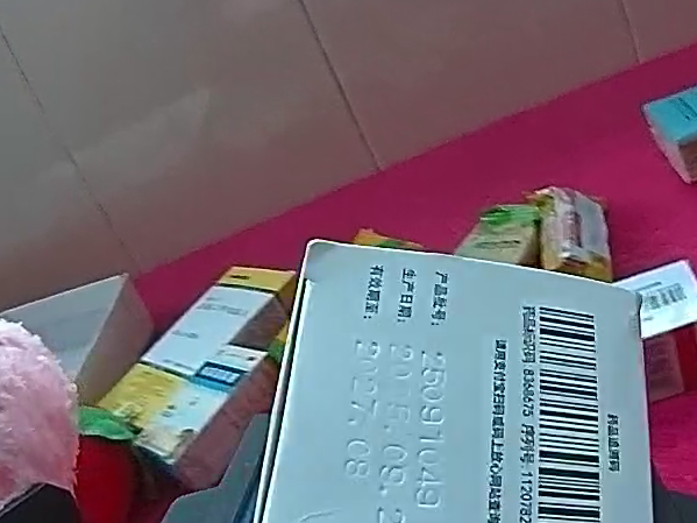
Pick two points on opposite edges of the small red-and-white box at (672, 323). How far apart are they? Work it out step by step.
Physical size ≈ 4.4 cm
Endpoints: (658, 268), (690, 389)
Apparent size = √((690 - 658)² + (389 - 268)²) = 125 px
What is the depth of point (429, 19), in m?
0.45
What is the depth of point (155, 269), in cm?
51.2
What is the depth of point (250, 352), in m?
0.32
